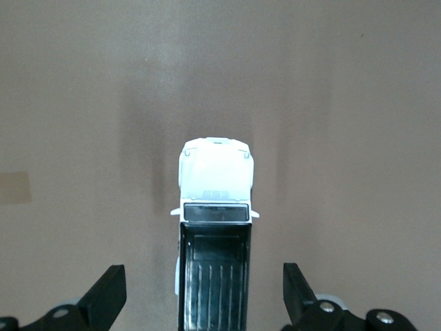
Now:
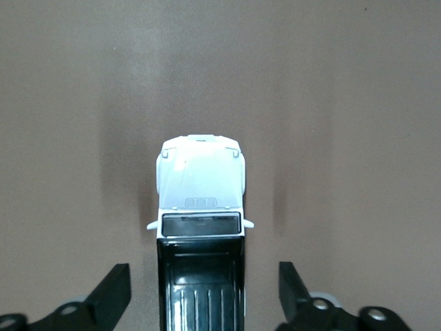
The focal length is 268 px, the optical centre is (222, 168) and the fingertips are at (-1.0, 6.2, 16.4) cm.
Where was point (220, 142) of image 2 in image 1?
[234, 145]
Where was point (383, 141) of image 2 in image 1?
[372, 148]
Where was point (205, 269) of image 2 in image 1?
[219, 249]
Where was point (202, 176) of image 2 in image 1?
[217, 172]
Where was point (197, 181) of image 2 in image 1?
[213, 176]
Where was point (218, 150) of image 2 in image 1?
[231, 152]
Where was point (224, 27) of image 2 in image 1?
[240, 45]
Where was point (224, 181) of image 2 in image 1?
[235, 177]
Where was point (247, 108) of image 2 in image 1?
[256, 116]
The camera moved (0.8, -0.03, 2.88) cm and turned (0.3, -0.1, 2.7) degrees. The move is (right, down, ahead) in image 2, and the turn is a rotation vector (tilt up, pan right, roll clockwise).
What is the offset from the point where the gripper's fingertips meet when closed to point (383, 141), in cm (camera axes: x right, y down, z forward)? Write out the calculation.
Match in image 1: (372, 148)
Lens distortion: small
With the camera's turn undone = (372, 148) rotated by (-0.3, 0.1, -2.7) degrees = (371, 142)
Parallax in x = 371 - 383 = -12 px
Pixels from centre = 371 - 222 = 149 px
Depth = (focal length · move right - pixels from centre · move ahead) / parallax = (268 · 0.8 - 149 · 2.88) / (-12) = (214.4 - 429.12) / (-12) = -214.72 / (-12) = 17.9 cm
Right of the camera = (x - centre x) · depth / focal length = (383 - 222) · 17.9 / 268 = 10.8 cm
Down from the camera = (y - centre y) · depth / focal length = (141 - 168) · 17.9 / 268 = -1.8 cm
From the fingertips = (right, down, depth) - fingertips = (10.8, -1.8, 17.9) - (-1.0, 6.2, 16.4) = (11.8, -8.0, 1.5) cm
Is that point where the fingertips would close? no
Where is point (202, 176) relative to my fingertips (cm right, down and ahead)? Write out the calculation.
Match in image 1: (217, 172)
Lens distortion: small
With the camera's turn undone = (217, 172) rotated by (-0.3, 0.1, -2.7) degrees = (218, 174)
Parallax in x = 218 - 202 = 16 px
Pixels from centre = 218 - 222 = -4 px
Depth = (focal length · move right - pixels from centre · move ahead) / parallax = (268 · 0.8 - (-4) · 2.88) / 16 = (214.4 - (-11.52)) / 16 = 225.92 / 16 = 14.1 cm
Right of the camera = (x - centre x) · depth / focal length = (202 - 222) · 14.1 / 268 = -1.1 cm
Down from the camera = (y - centre y) · depth / focal length = (176 - 168) · 14.1 / 268 = 0.4 cm
From the fingertips = (right, down, depth) - fingertips = (-1.1, 0.4, 14.1) - (-1.0, 6.2, 16.4) = (-0.1, -5.8, -2.3) cm
Is that point where the fingertips would close? no
